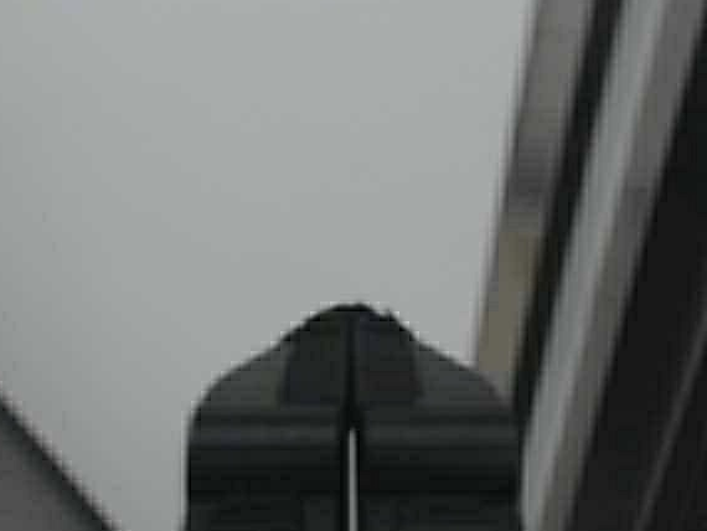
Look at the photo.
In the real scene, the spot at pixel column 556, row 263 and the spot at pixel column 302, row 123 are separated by 7.1 inches, point to point.
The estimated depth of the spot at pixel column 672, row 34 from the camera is 13.1 inches.
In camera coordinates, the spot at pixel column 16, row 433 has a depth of 44.7 inches.
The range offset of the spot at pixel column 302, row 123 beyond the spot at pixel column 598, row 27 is 5.8 inches.
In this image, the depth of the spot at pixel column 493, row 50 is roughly 15.0 inches.
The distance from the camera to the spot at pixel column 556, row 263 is 16.0 inches.
